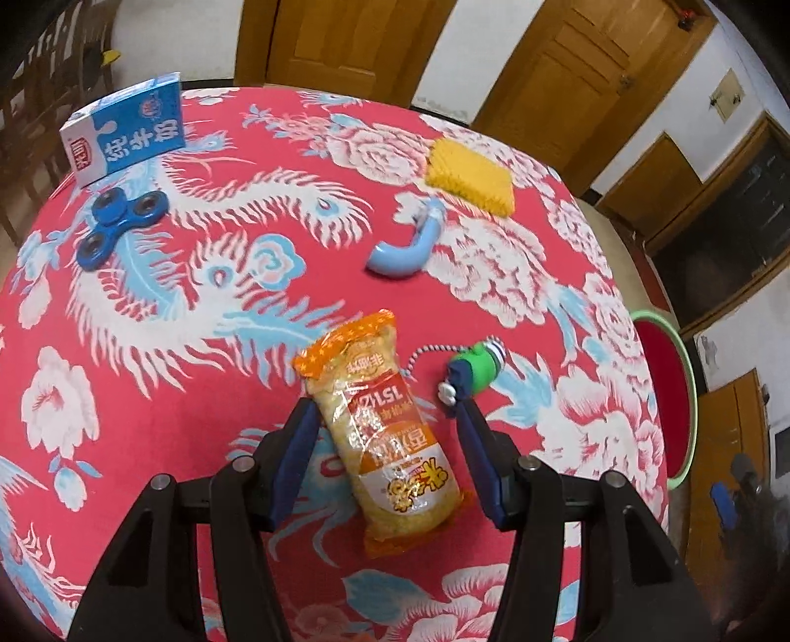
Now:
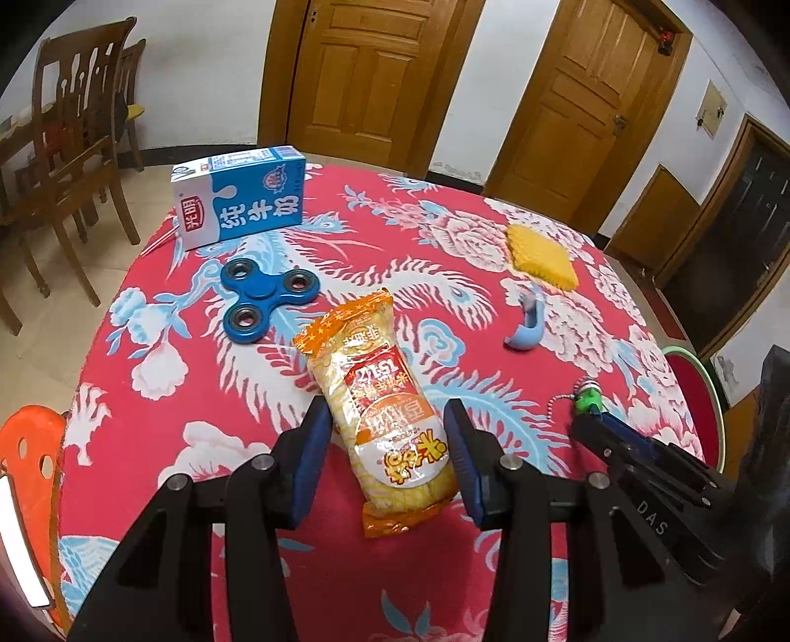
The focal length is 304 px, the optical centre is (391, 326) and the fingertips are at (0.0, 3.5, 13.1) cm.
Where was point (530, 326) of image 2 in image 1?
[410, 246]
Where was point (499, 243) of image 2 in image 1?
[417, 157]
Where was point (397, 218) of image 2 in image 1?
[292, 130]
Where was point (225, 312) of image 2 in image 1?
[81, 242]
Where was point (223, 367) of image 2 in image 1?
[72, 294]
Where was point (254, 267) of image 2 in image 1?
[119, 195]
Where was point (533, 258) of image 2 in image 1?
[450, 171]
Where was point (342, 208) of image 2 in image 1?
[235, 127]
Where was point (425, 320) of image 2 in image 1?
[266, 236]
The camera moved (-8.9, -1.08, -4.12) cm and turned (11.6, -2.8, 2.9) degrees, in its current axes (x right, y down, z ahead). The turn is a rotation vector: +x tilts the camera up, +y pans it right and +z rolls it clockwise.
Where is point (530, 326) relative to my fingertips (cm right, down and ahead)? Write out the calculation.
Same point in image 1: (410, 246)
Lens distortion: too large to triangulate
Depth ≈ 21.7 cm
Right of the camera ≈ 10.8 cm
Down from the camera ≈ 0.0 cm
From the fingertips = (right, down, depth) - fingertips = (10.8, 0.0, 21.7) - (0.0, 3.5, 13.1) = (10.8, -3.5, 8.6) cm
Would the fingertips close on that exact spot? no
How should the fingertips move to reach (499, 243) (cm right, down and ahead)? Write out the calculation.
Same point in image 1: (417, 157)
Lens distortion: too large to triangulate
Depth ≈ 30.9 cm
Right of the camera ≈ 11.9 cm
Down from the camera ≈ -9.2 cm
From the fingertips = (right, down, depth) - fingertips = (11.9, -9.2, 30.9) - (0.0, 3.5, 13.1) = (11.9, -12.7, 17.8) cm
Would the fingertips close on that exact spot? no
